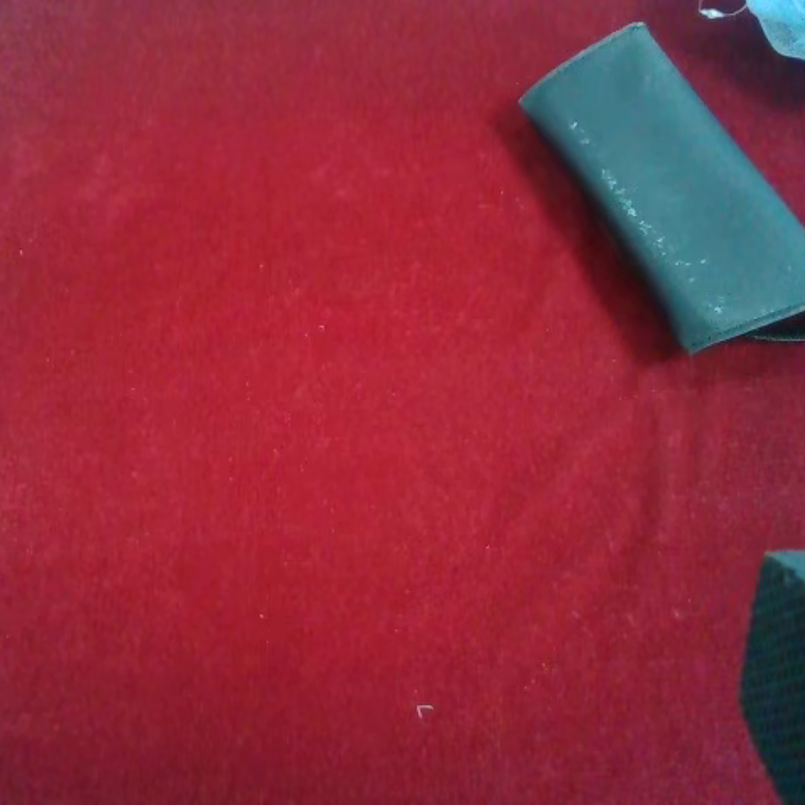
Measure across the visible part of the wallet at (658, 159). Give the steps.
True span ≈ 16.7 cm
Edge pixels: (584, 49), (781, 341)
Span in the image = √((781 − 584)² + (341 − 49)²) = 352 px
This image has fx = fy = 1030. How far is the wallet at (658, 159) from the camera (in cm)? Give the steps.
Depth = focal length × true span / span in the image = 1030 × 16.7 / 352 = 48.9 cm
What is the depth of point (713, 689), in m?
0.361
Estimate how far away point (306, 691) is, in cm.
36.0
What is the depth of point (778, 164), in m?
0.499
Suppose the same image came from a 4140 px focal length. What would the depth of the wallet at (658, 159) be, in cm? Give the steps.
Depth = focal length × true span / span in the image = 4140 × 16.7 / 352 = 196.4 cm
